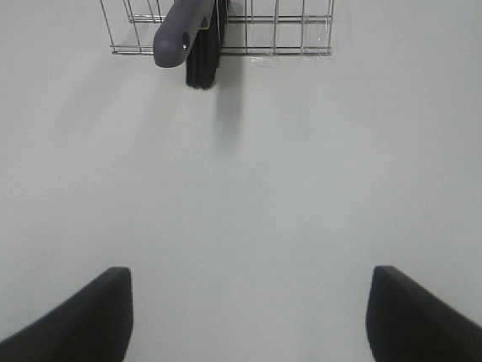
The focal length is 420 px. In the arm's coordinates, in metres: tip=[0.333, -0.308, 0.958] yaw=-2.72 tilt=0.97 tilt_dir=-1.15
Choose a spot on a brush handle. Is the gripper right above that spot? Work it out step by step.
Brush handle: pixel (188, 16)
Going straight down, the gripper lands: below the image
Gap right in the image ≈ -0.050 m
Gap up in the image ≈ 0.306 m
Image right, in the arm's axes = (cos(yaw), sin(yaw)) = (cos(-2.72), sin(-2.72)) = (-0.912, -0.409)
Image up, in the arm's axes = (-sin(yaw), cos(yaw)) = (0.409, -0.912)
Move = gap right * image right + gap up * image up = -0.050 * (-0.912, -0.409) + 0.306 * (0.409, -0.912) = (0.171, -0.259) m
New position = tip + move = (0.333, -0.308) + (0.171, -0.259) = (0.504, -0.567) m
Distance to move = sqrt(0.171^2 + (-0.259)^2) = 0.310 m
Lined up (within 0.02 m)? 0.310 >= 0.02, so no
